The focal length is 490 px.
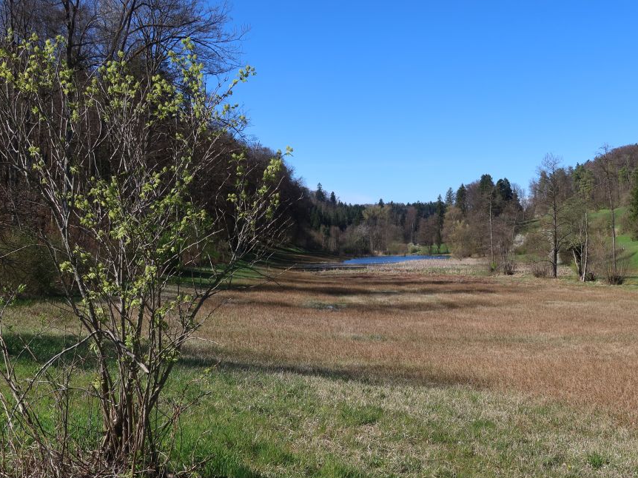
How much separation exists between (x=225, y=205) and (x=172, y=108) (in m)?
2.04

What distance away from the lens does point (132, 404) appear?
344 centimetres

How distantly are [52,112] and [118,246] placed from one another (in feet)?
5.64

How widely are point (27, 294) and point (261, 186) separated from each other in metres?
15.6

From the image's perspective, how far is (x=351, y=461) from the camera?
5.09 metres

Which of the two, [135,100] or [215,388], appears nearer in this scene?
[135,100]

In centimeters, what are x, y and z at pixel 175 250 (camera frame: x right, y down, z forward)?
(-100, 8, 344)

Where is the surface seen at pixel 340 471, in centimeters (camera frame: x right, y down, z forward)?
(20, 224, 465)

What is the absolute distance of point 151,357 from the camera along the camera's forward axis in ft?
10.7

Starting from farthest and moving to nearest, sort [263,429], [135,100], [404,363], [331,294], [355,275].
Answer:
[355,275] > [331,294] > [404,363] > [263,429] > [135,100]

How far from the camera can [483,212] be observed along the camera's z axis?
69.5 metres

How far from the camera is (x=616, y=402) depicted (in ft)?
30.0

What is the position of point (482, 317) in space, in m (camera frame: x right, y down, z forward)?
(8.03, 3.83, 23.83)

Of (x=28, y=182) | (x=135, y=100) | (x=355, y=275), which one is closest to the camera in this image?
(x=28, y=182)

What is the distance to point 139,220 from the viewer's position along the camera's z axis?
11.0 feet

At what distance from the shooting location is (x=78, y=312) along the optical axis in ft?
11.5

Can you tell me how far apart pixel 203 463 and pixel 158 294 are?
4.27 ft

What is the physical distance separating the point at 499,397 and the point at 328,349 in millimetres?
6265

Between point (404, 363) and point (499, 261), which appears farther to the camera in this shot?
point (499, 261)

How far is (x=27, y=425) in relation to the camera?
12.2 feet

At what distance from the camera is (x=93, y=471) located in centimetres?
335

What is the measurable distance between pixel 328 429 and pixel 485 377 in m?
6.37

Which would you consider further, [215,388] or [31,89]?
[215,388]
